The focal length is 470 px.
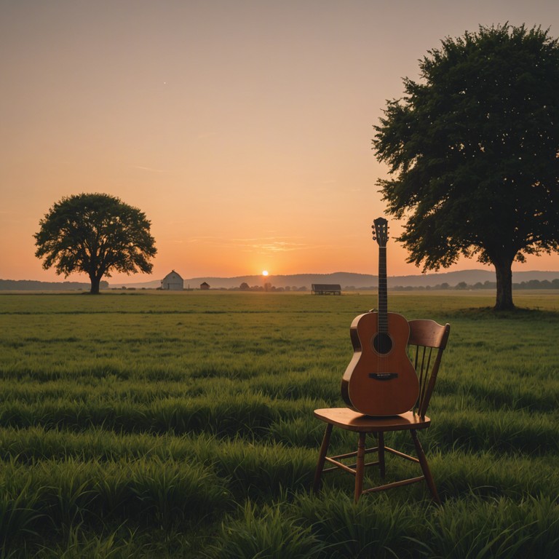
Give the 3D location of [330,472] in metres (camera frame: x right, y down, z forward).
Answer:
(0.49, 1.84, 4.50)

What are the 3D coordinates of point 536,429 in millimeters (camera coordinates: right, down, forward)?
(3080, 1796, 5652)

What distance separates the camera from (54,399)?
7.11m

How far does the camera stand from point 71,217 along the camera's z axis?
67938mm

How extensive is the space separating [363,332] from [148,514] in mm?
2224

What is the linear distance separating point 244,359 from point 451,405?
554 centimetres

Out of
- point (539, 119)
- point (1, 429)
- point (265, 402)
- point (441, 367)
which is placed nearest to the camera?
point (1, 429)

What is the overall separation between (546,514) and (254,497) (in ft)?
7.27

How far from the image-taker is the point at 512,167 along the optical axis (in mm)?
25047

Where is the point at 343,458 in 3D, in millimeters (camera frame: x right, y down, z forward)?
(668, 1852, 4879)

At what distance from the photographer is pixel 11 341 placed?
1544 centimetres

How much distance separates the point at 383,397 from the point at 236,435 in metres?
2.14

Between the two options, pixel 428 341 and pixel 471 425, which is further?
pixel 471 425

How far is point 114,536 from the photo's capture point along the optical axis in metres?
3.33

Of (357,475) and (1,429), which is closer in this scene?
(357,475)

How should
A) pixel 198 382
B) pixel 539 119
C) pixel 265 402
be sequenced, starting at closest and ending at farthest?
pixel 265 402 < pixel 198 382 < pixel 539 119

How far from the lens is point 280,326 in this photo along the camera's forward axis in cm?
2202

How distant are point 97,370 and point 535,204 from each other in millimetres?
24257

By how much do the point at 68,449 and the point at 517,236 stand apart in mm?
29343

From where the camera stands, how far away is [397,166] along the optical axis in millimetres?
30594

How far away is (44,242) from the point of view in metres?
66.8

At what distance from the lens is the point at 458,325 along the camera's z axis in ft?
72.0
